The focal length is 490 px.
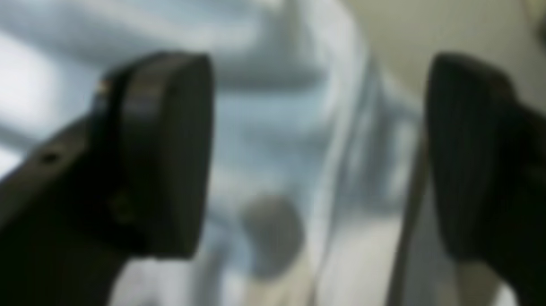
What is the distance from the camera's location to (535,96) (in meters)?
0.173

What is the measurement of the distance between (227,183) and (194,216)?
0.066m

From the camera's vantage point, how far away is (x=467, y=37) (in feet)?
0.591

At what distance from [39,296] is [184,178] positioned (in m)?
0.032

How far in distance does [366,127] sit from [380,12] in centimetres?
5.0

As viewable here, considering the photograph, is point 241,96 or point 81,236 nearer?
point 81,236

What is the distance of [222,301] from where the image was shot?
161mm

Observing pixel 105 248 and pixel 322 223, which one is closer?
pixel 105 248

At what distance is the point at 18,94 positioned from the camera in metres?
0.169

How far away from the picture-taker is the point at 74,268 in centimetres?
8.1

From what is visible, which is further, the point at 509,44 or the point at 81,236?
the point at 509,44

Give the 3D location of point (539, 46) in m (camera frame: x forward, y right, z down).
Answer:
(0.178, 0.102, -0.041)

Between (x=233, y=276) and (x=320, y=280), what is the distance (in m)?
0.028

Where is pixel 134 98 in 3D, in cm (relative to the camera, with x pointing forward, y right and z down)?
(8.4, -2.3, -0.9)

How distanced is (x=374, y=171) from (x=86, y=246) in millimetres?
105

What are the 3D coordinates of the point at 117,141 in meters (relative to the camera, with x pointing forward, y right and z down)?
(0.086, -0.026, -0.002)

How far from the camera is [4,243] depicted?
0.066 metres

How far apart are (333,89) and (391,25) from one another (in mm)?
41

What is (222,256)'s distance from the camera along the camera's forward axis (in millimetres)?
164

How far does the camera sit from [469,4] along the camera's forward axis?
0.184 m

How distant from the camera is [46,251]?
74mm
